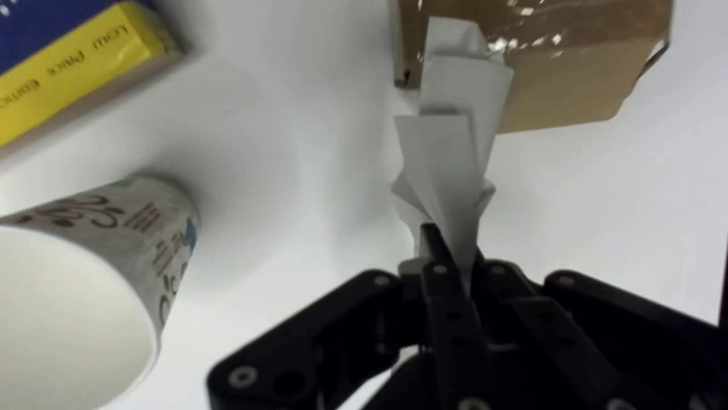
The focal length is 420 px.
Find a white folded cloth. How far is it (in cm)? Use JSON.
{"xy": [446, 160], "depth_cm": 15.3}
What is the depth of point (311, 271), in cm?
28.3
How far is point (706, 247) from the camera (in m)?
0.304
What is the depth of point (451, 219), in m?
0.151
